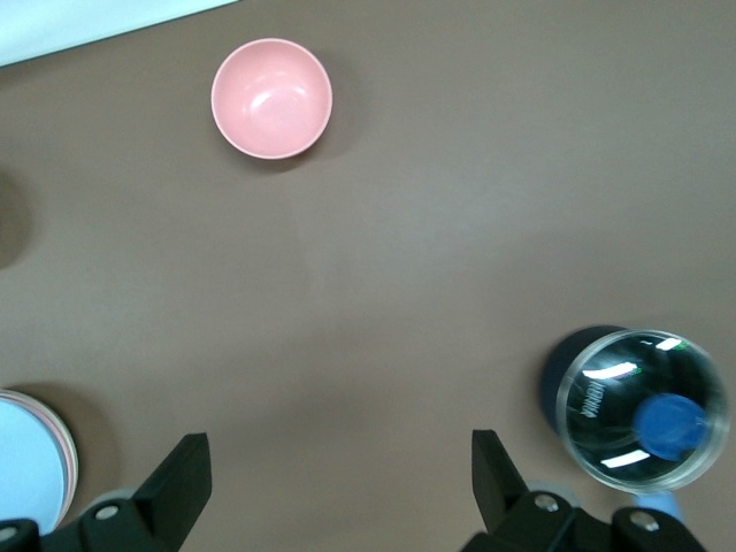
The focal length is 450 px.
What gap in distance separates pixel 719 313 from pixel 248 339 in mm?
580

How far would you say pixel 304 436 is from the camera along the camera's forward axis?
1.824ft

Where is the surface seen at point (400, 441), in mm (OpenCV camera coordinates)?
(37, 203, 551)

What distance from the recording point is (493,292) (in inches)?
21.47

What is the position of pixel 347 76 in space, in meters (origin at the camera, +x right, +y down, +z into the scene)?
(-0.028, -0.247, 0.544)

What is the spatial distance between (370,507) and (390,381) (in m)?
0.162

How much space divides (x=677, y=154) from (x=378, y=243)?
37.9 cm

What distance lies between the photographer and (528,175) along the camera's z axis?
21.31 inches

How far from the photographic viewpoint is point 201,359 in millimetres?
558

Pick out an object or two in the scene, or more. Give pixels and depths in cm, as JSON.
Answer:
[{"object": "pink bowl", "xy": [271, 97], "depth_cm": 54.5}, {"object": "blue plate", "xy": [30, 461], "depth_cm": 52.9}]

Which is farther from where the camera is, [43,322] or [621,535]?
[43,322]

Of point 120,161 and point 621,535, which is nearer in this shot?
point 621,535

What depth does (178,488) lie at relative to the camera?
124mm

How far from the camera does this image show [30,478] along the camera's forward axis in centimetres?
53.2

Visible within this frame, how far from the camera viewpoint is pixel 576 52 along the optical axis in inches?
21.11

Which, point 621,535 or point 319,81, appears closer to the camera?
point 621,535

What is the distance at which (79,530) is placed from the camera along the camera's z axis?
9.8 cm

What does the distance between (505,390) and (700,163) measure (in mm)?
364
